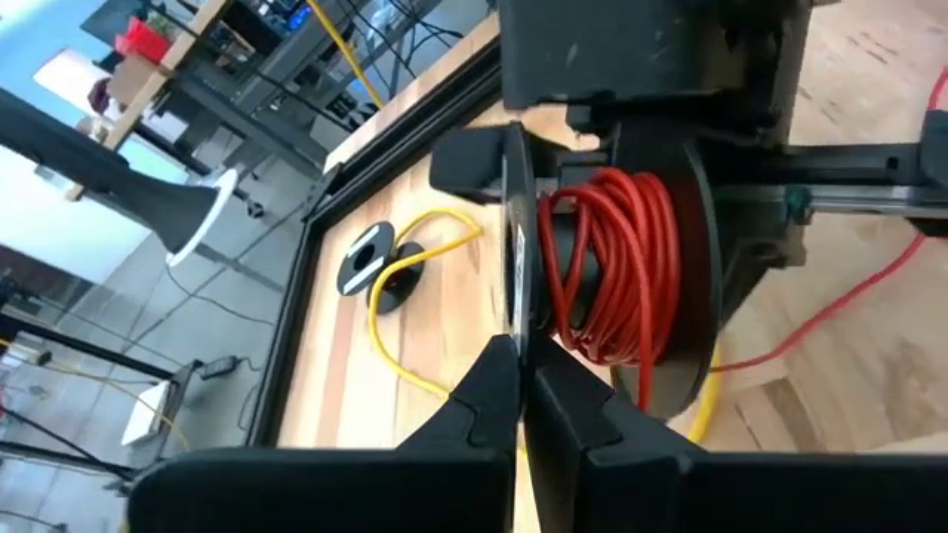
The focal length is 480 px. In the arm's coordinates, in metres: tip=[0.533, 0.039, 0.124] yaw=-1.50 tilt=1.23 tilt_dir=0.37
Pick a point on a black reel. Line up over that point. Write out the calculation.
Black reel: at (696, 264)
Where the gripper would land: (718, 497)
Offset right in the picture ≈ 0.041 m (as if seen from straight overhead; perspective puts the point's pixel left of the landing spot)
Offset up in the picture ≈ 0.009 m
Picture right, in the arm's axes = (cos(yaw), sin(yaw)) = (cos(-1.50), sin(-1.50)) = (0.071, -0.997)
Picture up, in the arm's axes = (-sin(yaw), cos(yaw)) = (0.997, 0.071)
Move = offset right × picture right + offset up × picture up = 0.041 × (0.071, -0.997) + 0.009 × (0.997, 0.071) = (0.012, -0.040) m
New position = tip + move = (0.533, 0.039) + (0.012, -0.040) = (0.545, -0.001) m
Length of the move = √(0.012² + (-0.040)²) = 0.042 m
Lined up to begin with (within 0.02 m)? 0.042 ≥ 0.02, so no
